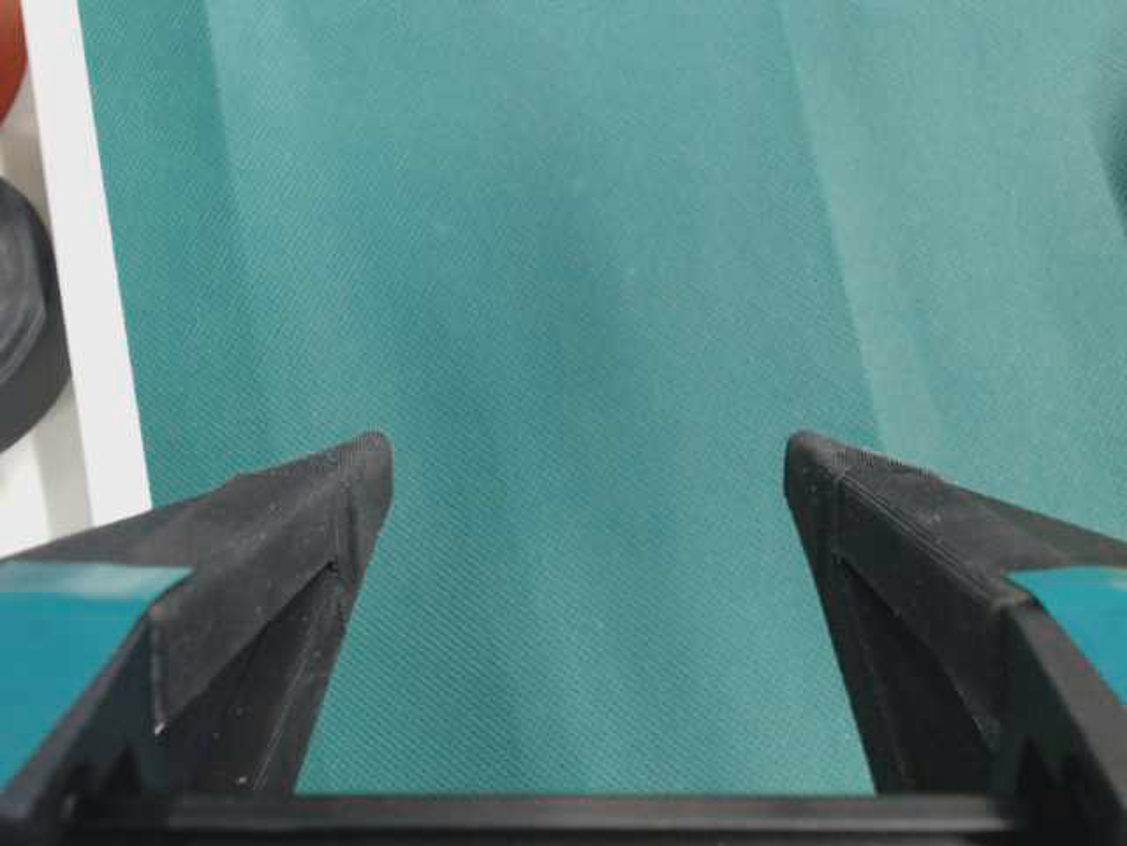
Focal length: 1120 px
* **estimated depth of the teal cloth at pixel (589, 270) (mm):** 247
